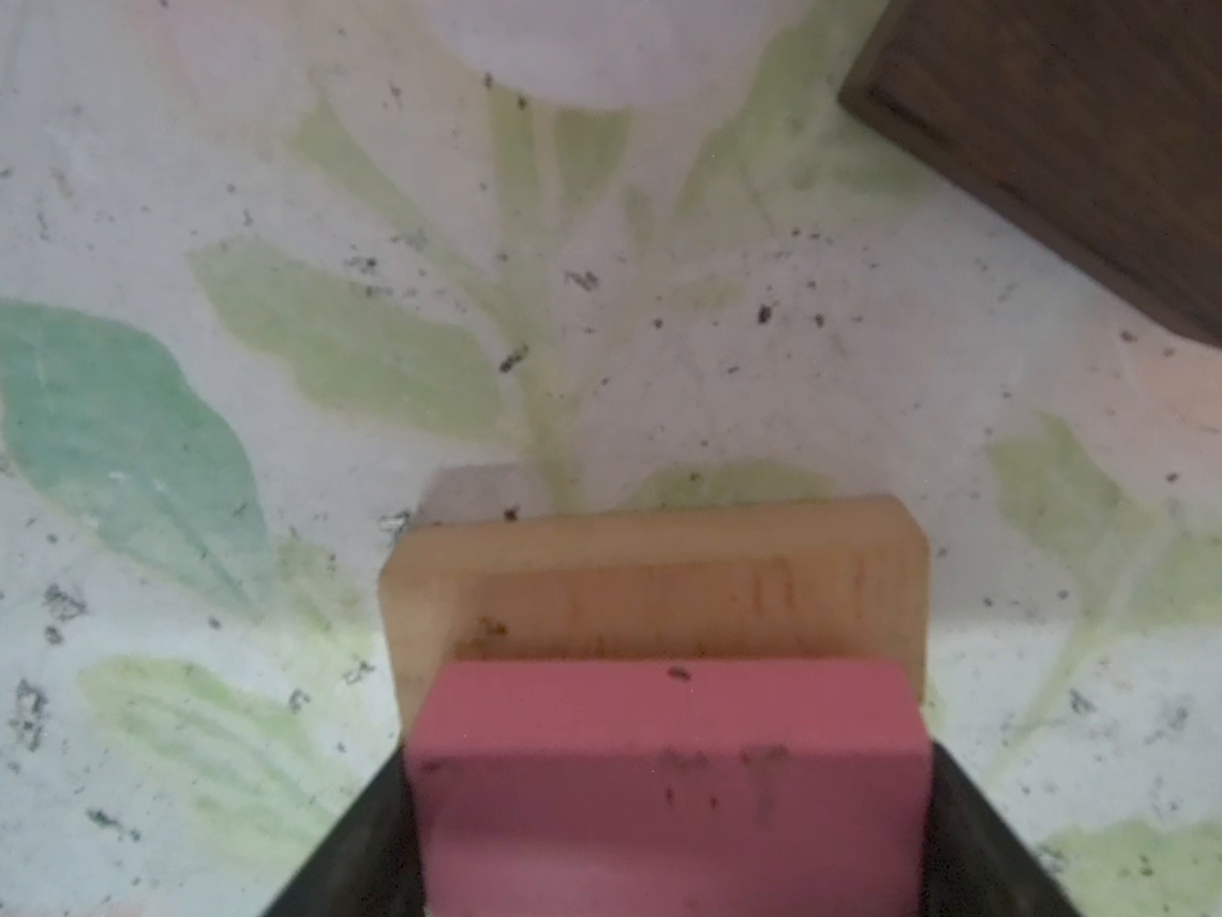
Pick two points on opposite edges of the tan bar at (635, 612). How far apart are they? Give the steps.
Real span ~ 7.5 cm
Edge pixels: (384, 632), (929, 590)
Apparent span = sqrt((929 - 384)**2 + (632 - 590)**2) = 547 px
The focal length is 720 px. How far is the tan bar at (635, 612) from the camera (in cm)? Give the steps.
Distance from the camera = focal length * real span / apparent span = 720 * 7.5 / 547 = 9.9 cm
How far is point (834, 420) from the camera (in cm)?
10.8
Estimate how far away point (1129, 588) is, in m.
0.115
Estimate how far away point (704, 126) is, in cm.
9.7
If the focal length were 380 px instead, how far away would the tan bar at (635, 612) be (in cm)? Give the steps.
Distance from the camera = focal length * real span / apparent span = 380 * 7.5 / 547 = 5.2 cm
